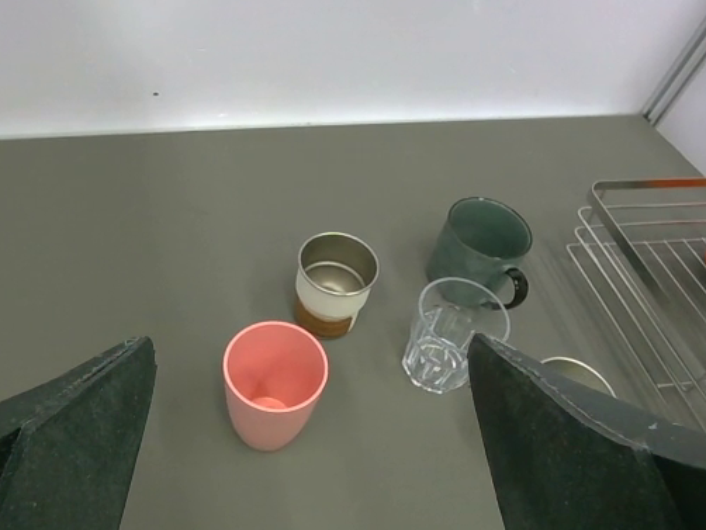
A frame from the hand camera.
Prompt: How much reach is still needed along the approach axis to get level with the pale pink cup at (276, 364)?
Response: Approx. 16.6 cm.

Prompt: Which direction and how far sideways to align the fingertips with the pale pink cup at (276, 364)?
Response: 2.9 cm left, approximately.

